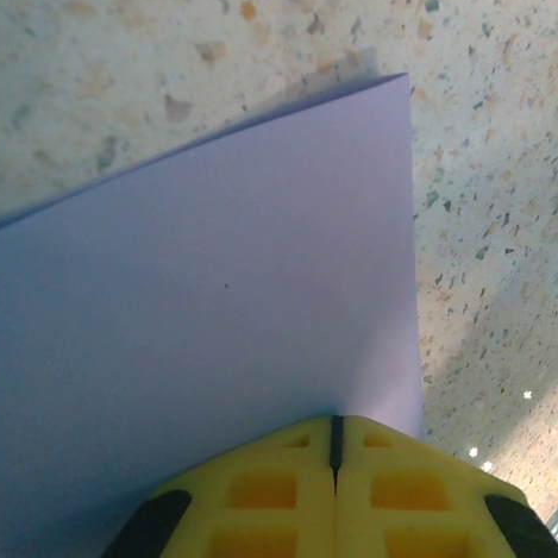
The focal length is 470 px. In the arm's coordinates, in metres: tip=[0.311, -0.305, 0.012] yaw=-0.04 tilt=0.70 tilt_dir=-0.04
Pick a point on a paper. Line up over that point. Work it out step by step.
Paper: at (217, 296)
Where the gripper would land: (331, 437)
Error right in the image: about -0.021 m
Error up in the image: about 0.041 m
Image right, in the arm's axes = (cos(yaw), sin(yaw)) = (cos(-0.04), sin(-0.04)) = (0.999, -0.040)
Image up, in the arm's axes = (-sin(yaw), cos(yaw)) = (0.040, 0.999)
Move = error right * image right + error up * image up = -0.021 * (0.999, -0.040) + 0.041 * (0.040, 0.999) = (-0.019, 0.042) m
New position = tip + move = (0.311, -0.305) + (-0.019, 0.042) = (0.292, -0.263) m
Length of the move = sqrt((-0.019)^2 + 0.042^2) = 0.046 m
Already lined up (within 0.02 m)? 0.046 >= 0.02, so no
